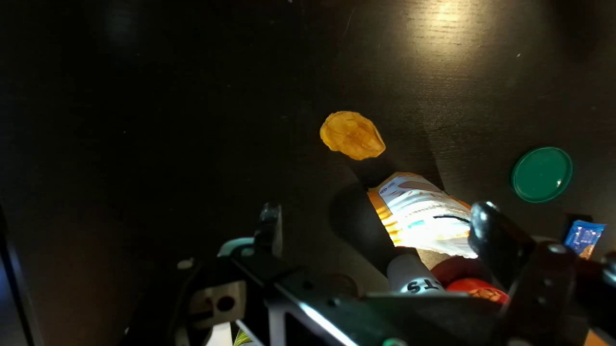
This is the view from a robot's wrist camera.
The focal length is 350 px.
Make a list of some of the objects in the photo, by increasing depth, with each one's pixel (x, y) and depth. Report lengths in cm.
crumpled paper wrapper: [350, 133]; 47.5 cm
green plastic lid: [543, 173]; 52.8 cm
blue snack packet: [582, 237]; 56.6 cm

